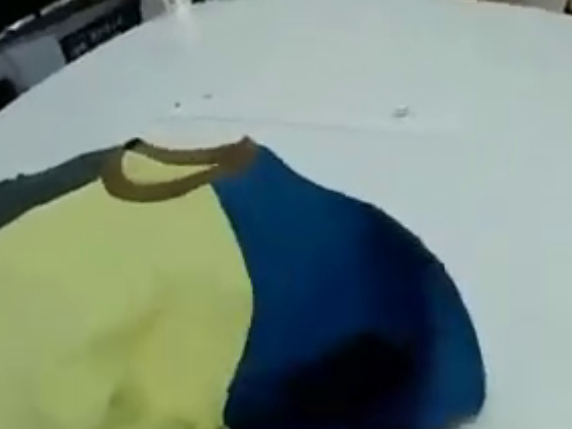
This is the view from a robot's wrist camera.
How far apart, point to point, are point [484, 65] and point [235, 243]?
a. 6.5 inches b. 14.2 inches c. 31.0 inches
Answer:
b. 14.2 inches
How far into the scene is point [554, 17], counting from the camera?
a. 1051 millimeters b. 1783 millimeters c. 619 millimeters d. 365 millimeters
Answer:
c. 619 millimeters
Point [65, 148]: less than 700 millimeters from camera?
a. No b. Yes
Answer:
b. Yes
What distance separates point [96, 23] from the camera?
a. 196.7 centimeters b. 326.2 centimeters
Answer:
a. 196.7 centimeters
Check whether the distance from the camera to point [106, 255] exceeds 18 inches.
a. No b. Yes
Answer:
a. No
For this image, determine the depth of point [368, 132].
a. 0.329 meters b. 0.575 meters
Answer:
a. 0.329 meters
